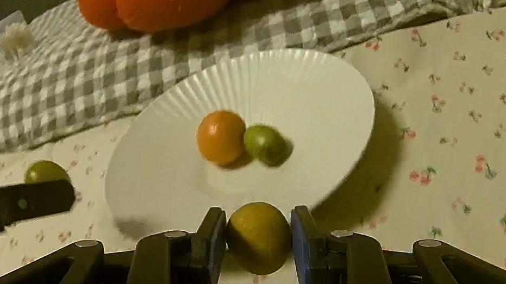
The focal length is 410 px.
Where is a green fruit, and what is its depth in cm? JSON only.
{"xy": [264, 144], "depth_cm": 29.3}
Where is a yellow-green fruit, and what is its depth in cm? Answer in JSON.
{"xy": [258, 232], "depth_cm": 12.5}
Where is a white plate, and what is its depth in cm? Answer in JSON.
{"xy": [319, 102], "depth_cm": 31.0}
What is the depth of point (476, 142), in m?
0.25
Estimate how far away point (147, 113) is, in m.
0.36
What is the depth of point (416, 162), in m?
0.26
